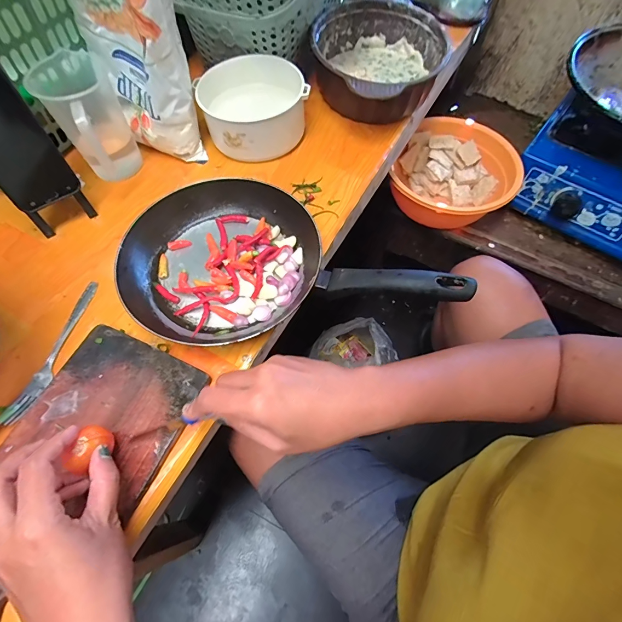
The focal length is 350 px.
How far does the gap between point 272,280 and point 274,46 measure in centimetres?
37.4

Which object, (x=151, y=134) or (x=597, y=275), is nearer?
(x=151, y=134)

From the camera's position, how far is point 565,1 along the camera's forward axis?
2.624ft

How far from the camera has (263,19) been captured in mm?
481

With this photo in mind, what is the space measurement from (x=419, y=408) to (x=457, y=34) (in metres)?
0.767

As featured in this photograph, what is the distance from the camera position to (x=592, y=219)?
0.687 m

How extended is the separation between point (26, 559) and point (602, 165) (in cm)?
97.8

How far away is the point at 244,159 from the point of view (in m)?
0.519

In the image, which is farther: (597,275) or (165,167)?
(597,275)

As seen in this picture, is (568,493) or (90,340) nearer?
(568,493)

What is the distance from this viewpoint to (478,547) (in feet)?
0.917

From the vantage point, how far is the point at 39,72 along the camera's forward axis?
17.31 inches

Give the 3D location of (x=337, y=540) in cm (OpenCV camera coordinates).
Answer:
(3.1, 27.8, 42.2)

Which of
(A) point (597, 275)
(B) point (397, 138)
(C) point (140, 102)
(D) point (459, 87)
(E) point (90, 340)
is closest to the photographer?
(E) point (90, 340)

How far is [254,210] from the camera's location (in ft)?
1.556

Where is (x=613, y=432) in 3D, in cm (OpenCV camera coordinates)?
(21.4, 8.6, 24.7)

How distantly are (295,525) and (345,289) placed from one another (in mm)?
307

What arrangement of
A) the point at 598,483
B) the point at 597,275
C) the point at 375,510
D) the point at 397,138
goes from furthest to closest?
the point at 597,275 → the point at 397,138 → the point at 375,510 → the point at 598,483

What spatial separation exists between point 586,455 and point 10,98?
63.8cm

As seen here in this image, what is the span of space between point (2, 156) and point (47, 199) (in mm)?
58

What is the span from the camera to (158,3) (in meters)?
0.389

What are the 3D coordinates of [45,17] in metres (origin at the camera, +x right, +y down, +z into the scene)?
(-0.318, -0.352, 0.417)

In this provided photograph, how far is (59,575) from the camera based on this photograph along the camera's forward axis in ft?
0.745
